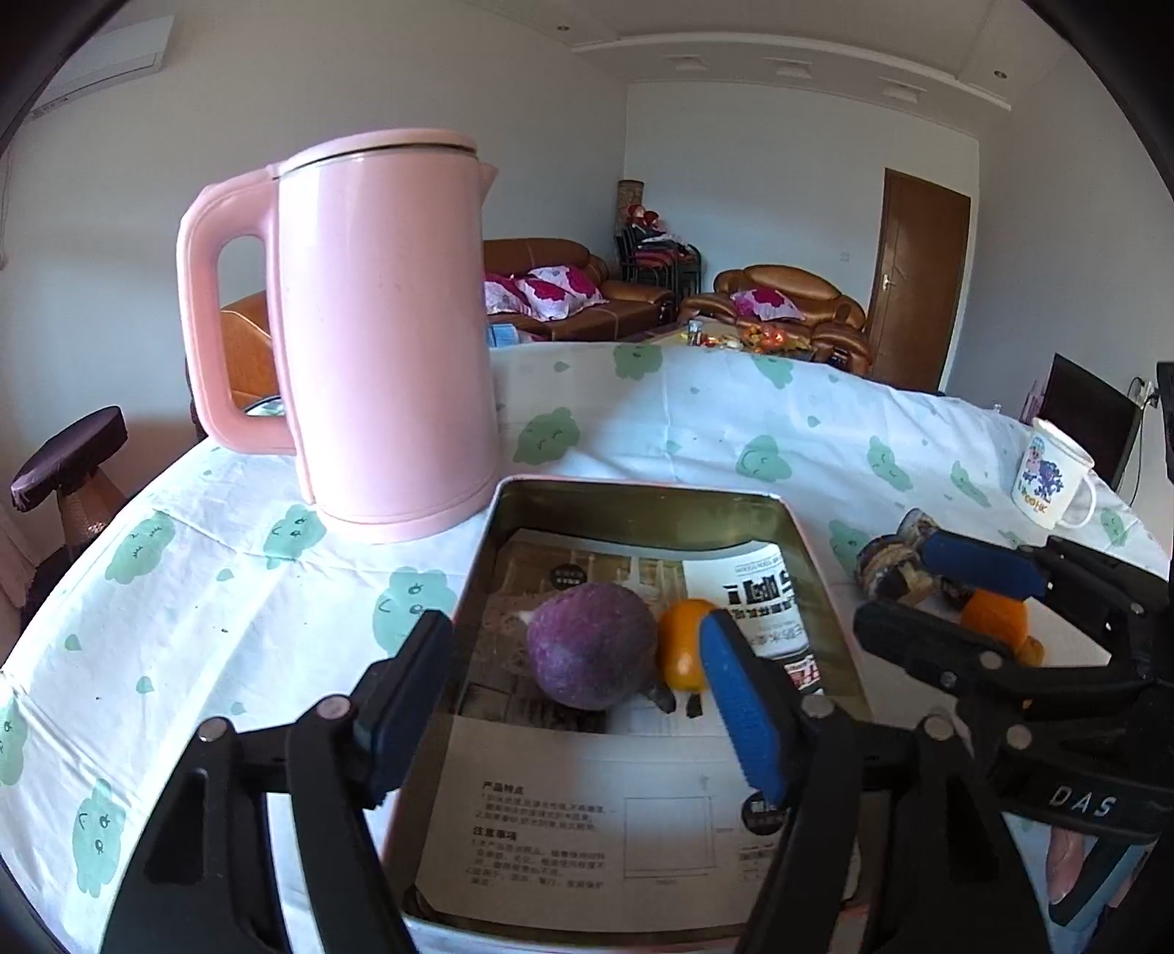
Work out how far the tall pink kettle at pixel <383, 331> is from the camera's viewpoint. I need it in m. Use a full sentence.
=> The distance from the camera to the tall pink kettle at pixel <383, 331> is 0.20 metres.
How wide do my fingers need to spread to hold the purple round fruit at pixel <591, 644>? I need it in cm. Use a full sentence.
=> The purple round fruit at pixel <591, 644> is roughly 5 centimetres across.
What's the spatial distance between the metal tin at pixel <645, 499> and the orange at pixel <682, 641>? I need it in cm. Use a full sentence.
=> In the real scene, the metal tin at pixel <645, 499> and the orange at pixel <682, 641> are separated by 9 centimetres, point to point.
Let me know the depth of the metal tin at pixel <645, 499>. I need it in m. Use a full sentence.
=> The metal tin at pixel <645, 499> sits 0.23 metres from the camera.
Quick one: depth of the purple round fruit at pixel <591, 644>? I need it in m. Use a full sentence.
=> The purple round fruit at pixel <591, 644> appears at a camera distance of 0.14 metres.
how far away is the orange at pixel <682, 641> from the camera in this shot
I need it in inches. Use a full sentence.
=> The distance between the lens and the orange at pixel <682, 641> is 6 inches.
